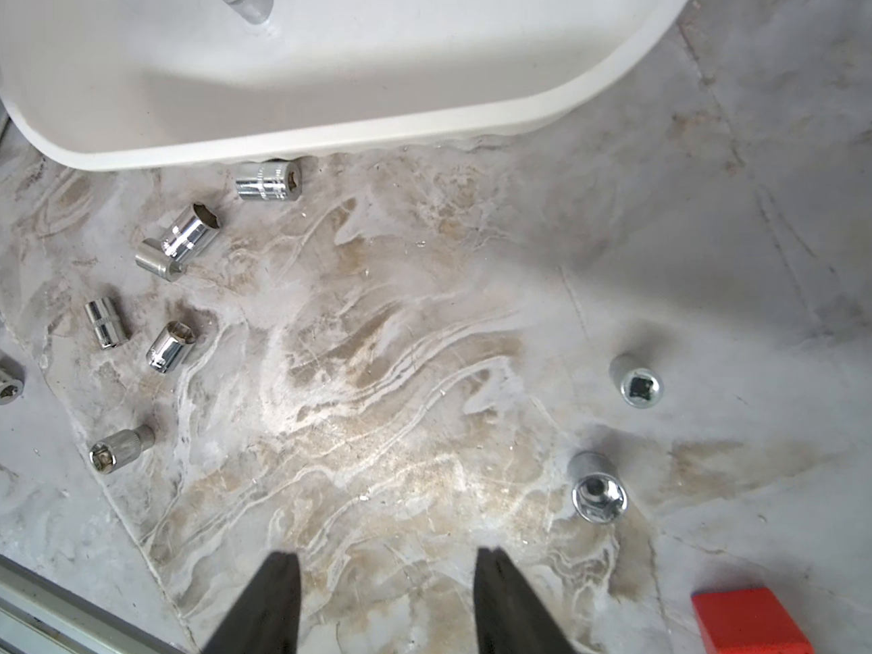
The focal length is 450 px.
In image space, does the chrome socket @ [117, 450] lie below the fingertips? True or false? false
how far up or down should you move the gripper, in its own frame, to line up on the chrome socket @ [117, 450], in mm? down 73 millimeters
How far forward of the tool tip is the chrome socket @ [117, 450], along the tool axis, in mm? 115 millimeters
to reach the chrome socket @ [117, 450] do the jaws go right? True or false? false
